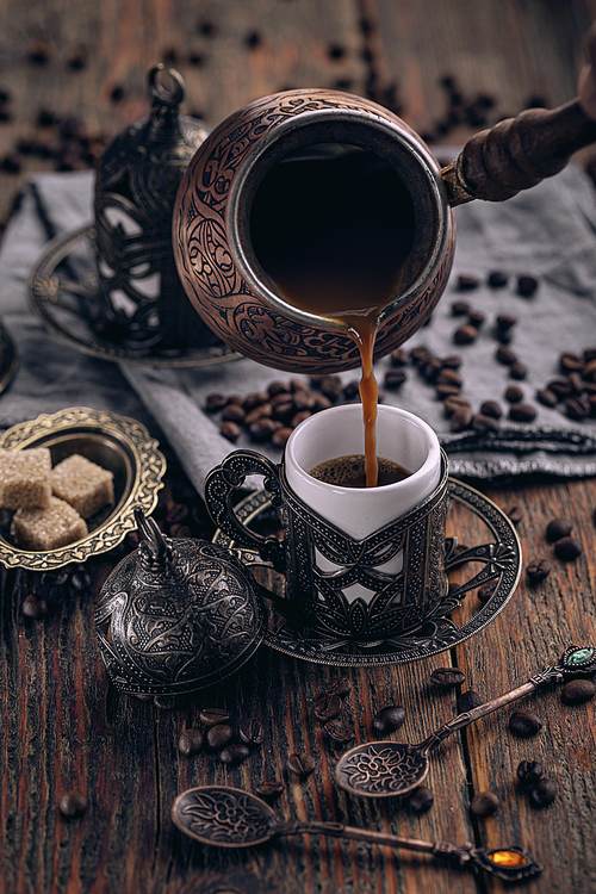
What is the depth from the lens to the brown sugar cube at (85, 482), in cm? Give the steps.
Edge pixels: (60, 462), (111, 503)
Real span parallel to the image plane ≈ 2.9 cm
Span in pixels = √((111 - 60)² + (503 - 462)²) = 65 px
Focal length ≈ 1290 px
Depth = focal length · real span / span in pixels = 1290 · 2.9 / 65 = 57.6 cm
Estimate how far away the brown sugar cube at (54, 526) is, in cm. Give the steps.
Edge pixels: (14, 540), (78, 513)
Real span parallel to the image plane ≈ 3.0 cm
Span in pixels = √((78 - 14)² + (540 - 513)²) = 69 px
Depth = focal length · real span / span in pixels = 1290 · 3.0 / 69 = 56.1 cm
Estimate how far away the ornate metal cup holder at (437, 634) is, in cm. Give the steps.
Edge pixels: (213, 540), (512, 526)
Real span parallel to the image plane ≈ 11.8 cm
Span in pixels = √((512 - 213)² + (540 - 526)²) = 299 px
Depth = focal length · real span / span in pixels = 1290 · 11.8 / 299 = 50.9 cm
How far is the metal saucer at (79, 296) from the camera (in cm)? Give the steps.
Edge pixels: (57, 237), (204, 364)
Real span parallel to the image plane ≈ 10.5 cm
Span in pixels = √((204 - 57)² + (364 - 237)²) = 194 px
Depth = focal length · real span / span in pixels = 1290 · 10.5 / 194 = 69.8 cm
